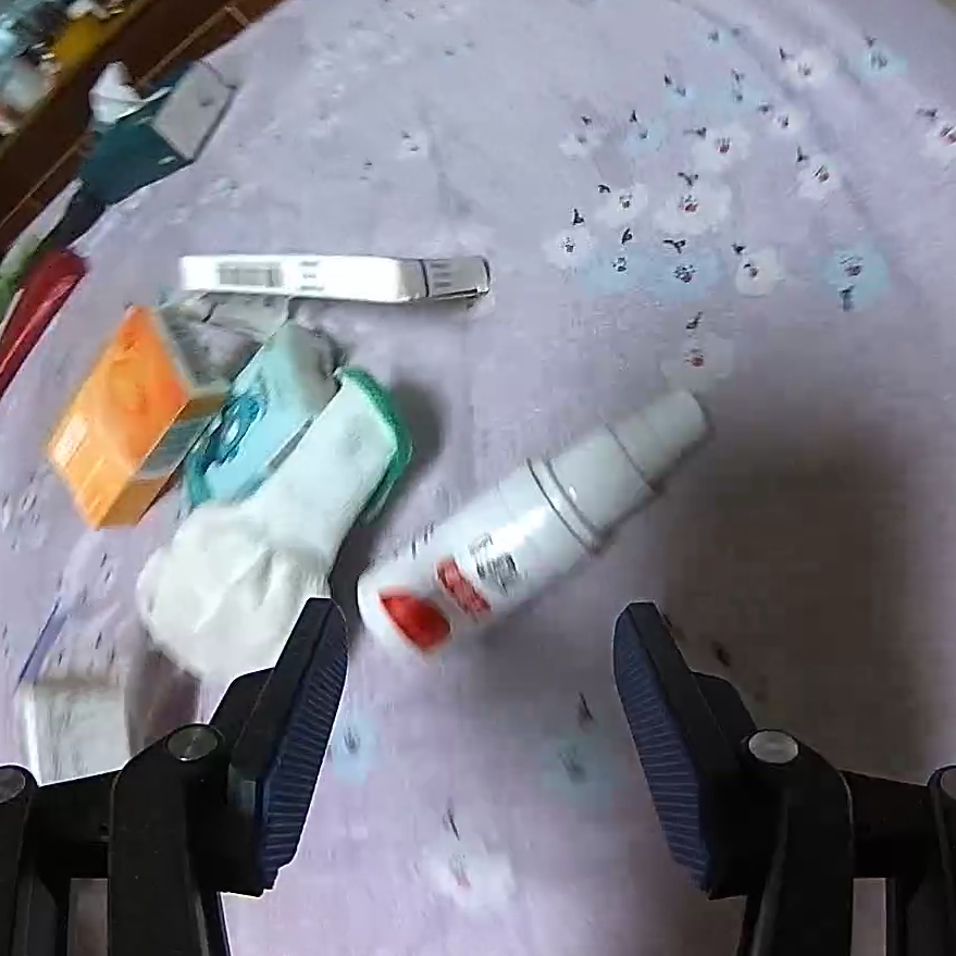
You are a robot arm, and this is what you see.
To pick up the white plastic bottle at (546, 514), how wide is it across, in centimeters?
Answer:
2.6 cm
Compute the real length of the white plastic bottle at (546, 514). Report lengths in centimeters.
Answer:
10.0 cm
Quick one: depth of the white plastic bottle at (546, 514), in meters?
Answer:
0.154 m
